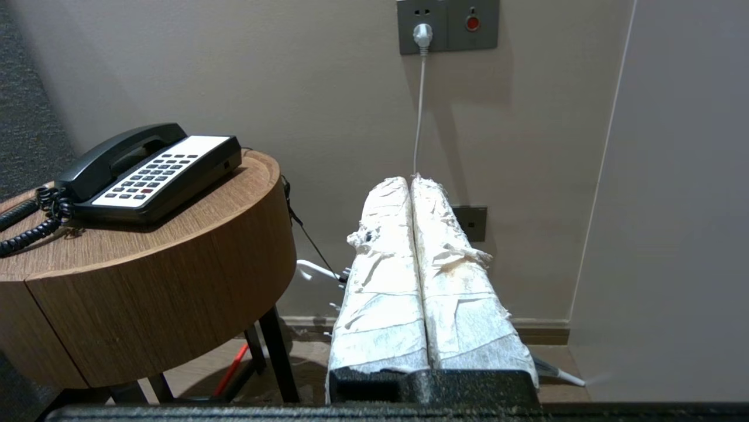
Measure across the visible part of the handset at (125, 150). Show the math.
True span ~ 17.6 cm
Edges: (65, 190), (169, 123)
Apparent span = sqrt((169 - 65)**2 + (190 - 123)**2) = 124 px
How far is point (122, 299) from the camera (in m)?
0.394
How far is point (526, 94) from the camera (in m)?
0.693
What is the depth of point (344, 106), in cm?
74.3
